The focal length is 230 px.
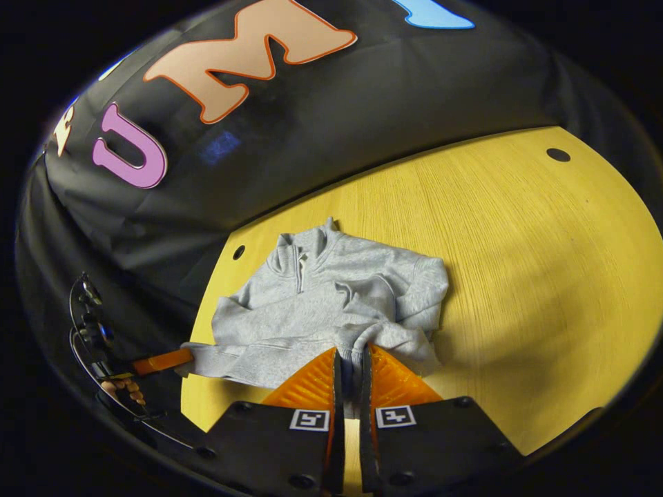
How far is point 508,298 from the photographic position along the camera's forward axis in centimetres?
19.0

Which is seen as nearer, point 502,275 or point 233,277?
point 502,275

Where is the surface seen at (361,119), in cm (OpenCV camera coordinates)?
(5.1, -27.4, 34.4)

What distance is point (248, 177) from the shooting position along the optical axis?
1.520 feet

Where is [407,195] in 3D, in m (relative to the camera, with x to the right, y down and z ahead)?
(0.138, -0.113, 0.381)

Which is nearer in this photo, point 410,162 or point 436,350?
point 436,350

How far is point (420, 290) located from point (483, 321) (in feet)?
0.294

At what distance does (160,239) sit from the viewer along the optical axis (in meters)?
0.507

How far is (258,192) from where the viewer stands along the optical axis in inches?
20.18

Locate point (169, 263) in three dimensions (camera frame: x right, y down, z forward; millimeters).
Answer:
(-523, 49, 572)

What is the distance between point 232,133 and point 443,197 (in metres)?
0.413

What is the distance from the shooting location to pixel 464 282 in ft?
0.775

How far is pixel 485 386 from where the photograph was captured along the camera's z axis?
0.480 feet

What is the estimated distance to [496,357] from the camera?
0.526 ft

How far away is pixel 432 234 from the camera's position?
0.998 feet

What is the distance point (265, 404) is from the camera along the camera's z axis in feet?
0.219

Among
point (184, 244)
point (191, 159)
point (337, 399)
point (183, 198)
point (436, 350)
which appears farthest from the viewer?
point (184, 244)

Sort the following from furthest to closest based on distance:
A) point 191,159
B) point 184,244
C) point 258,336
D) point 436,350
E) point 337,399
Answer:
point 184,244, point 191,159, point 258,336, point 436,350, point 337,399

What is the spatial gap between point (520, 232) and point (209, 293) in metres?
0.730

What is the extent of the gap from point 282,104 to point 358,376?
0.434m

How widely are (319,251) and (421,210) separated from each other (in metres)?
0.190

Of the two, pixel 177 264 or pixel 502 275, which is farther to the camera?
pixel 177 264

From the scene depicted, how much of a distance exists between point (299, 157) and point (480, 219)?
14.59 inches
